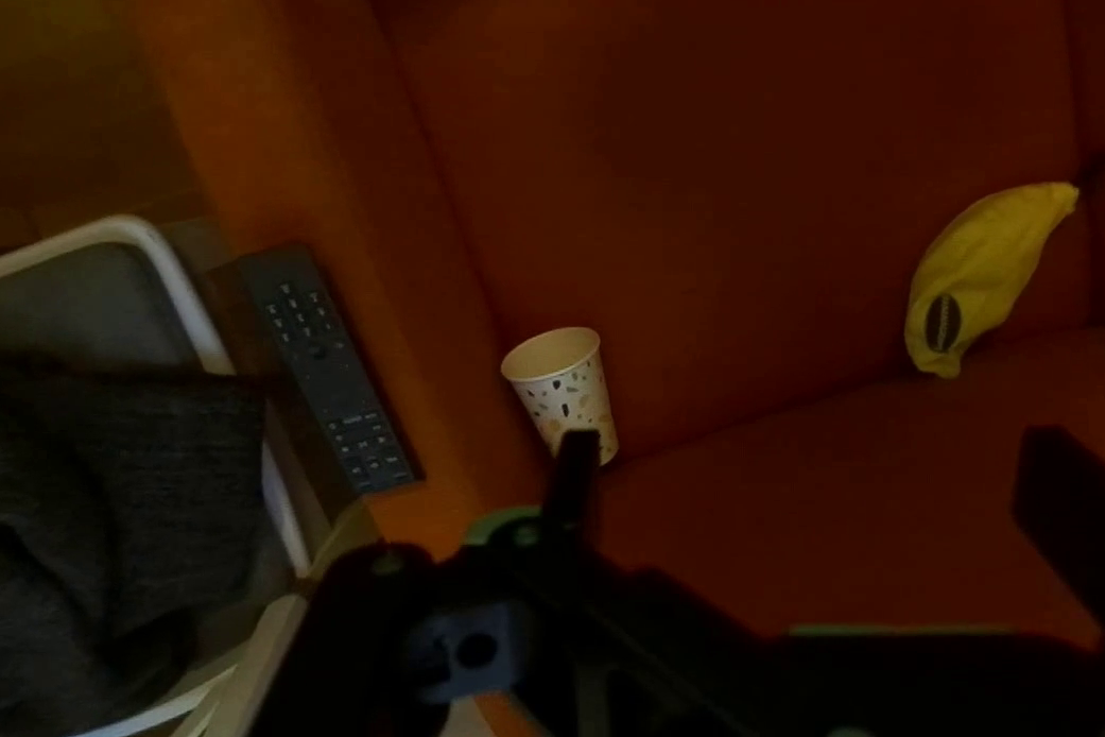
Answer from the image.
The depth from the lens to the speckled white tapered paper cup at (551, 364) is 0.689 m.
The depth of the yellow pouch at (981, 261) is 0.677 m.
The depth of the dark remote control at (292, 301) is 0.467 m.
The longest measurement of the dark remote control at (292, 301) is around 0.173 m.
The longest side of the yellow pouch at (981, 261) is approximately 0.186 m.
